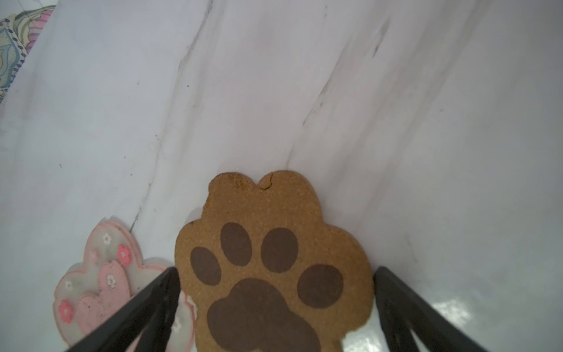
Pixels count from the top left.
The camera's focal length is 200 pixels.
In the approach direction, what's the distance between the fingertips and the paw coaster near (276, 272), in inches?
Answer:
around 0.4 in
